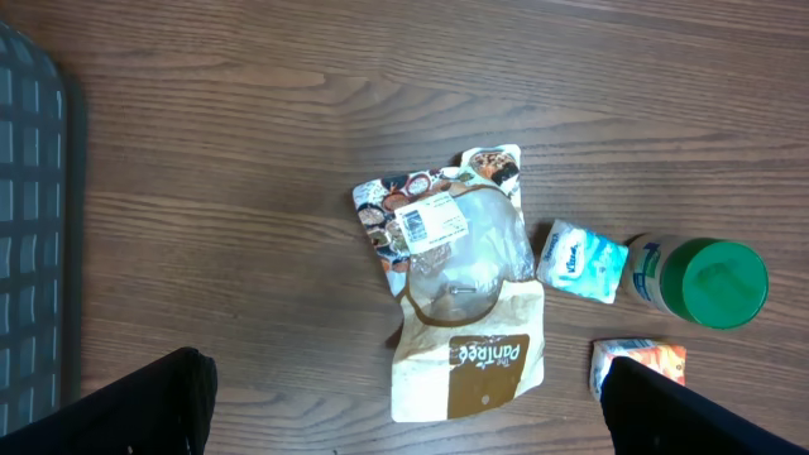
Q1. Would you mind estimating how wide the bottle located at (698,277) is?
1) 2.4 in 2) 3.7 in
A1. 1) 2.4 in

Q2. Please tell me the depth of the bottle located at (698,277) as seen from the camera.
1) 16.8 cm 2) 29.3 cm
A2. 2) 29.3 cm

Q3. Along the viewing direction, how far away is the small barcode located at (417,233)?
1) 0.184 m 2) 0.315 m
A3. 2) 0.315 m

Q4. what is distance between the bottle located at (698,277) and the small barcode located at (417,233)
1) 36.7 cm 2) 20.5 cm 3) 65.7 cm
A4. 2) 20.5 cm

